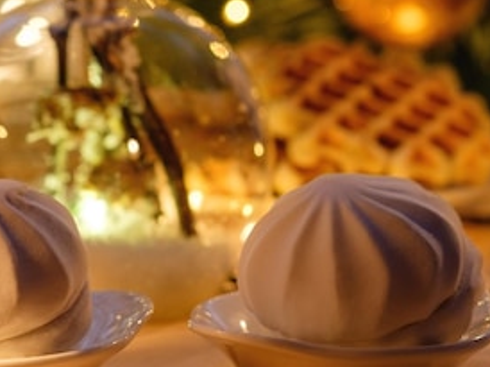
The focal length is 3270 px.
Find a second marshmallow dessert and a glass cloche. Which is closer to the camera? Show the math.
Second marshmallow dessert: at (362, 264), depth: about 89.6 cm
Glass cloche: at (113, 120), depth: about 102.3 cm
Depths: 89.6 < 102.3
Closer: second marshmallow dessert
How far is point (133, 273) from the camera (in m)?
1.006
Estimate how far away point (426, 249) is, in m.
0.898
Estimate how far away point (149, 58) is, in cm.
103.6
